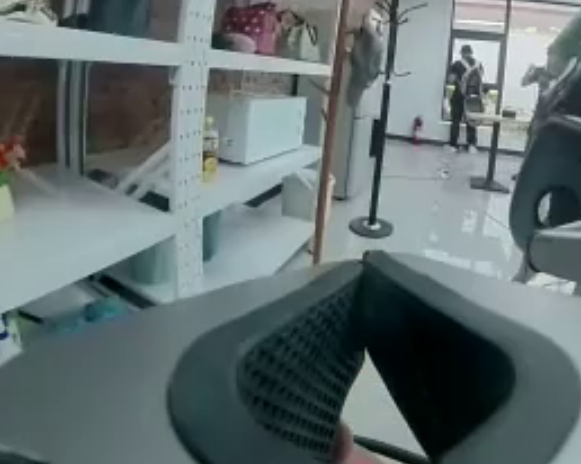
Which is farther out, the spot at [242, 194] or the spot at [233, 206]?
The spot at [233, 206].
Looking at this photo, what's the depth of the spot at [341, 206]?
259 cm.
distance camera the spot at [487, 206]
268 cm.
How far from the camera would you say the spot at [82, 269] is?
70 cm.
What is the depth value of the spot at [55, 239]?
72 cm.
